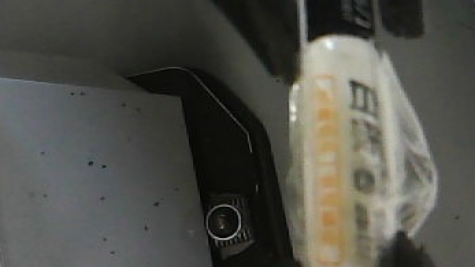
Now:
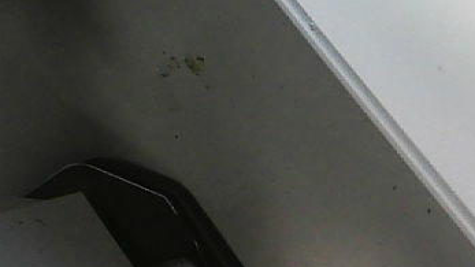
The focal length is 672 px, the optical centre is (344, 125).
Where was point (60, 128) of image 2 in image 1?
[177, 27]
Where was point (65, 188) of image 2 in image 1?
[163, 86]
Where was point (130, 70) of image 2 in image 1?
hidden
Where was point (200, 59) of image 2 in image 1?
hidden
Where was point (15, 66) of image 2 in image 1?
out of view
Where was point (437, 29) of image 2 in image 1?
out of view
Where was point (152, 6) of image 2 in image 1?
out of view
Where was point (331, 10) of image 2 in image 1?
out of view
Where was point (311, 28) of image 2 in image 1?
out of view
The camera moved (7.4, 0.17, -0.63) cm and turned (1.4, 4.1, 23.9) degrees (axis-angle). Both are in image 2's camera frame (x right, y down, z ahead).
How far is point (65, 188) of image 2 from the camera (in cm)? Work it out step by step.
Same point in image 1: (163, 86)
Lens distortion: small
Corrected for the turn = (163, 86) rotated by (-1.4, -4.1, -23.9) degrees = (115, 190)
Parallax in x = 115 - 65 = 50 px
Pixels from centre = 115 - 344 = -229 px
Depth = (focal length * move right - pixels from centre * move ahead) / parallax = (672 * 7.4 - (-229) * (-0.63)) / 50 = (4972.8 - 144.27) / 50 = 4828.53 / 50 = 96.6 cm
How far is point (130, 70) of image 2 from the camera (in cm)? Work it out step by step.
Same point in image 1: hidden, so can't triangulate
Depth: about 117.0 cm
